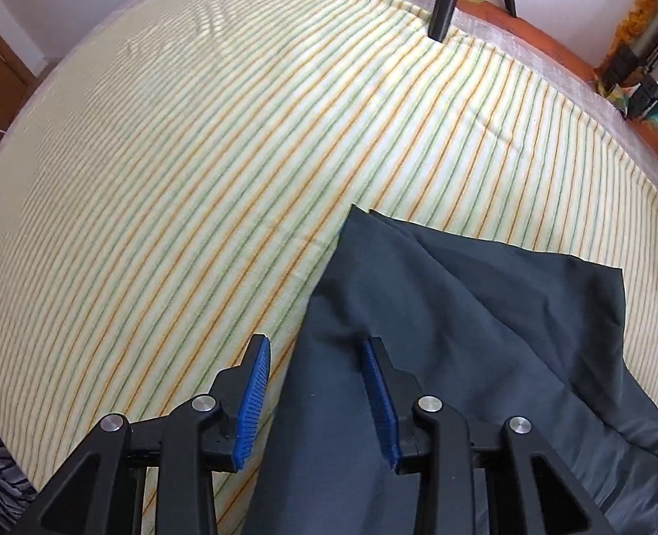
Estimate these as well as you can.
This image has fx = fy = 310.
Query: From this vantage point, how far off is the striped bed sheet at [209, 148]? Reply in plain English.
Result: 166 millimeters.
Query: For the log: distance between the striped bed sheet at [209, 148] and the point at [505, 145]? Reply in plain English.
Result: 187 millimeters
Query: Find out if the point at [505, 145] is farther than 300 millimeters from the camera
Reply YES or NO.
Result: NO
Query: From where this photo was taken, how far away is the point at [233, 8]? Reply in plain English.
Result: Its depth is about 207 millimeters.
Query: What depth does the camera see the point at [65, 158] at? Reply in plain English.
Result: 172 millimeters, roughly.
Query: What distance is the point at [213, 194] from the camera at? Reply in plain English.
Result: Its depth is about 158 millimeters.
Query: For the point at [332, 229] and the point at [370, 40], whose distance to the camera is larger? Reply in plain English.
Result: The farther one is the point at [370, 40].
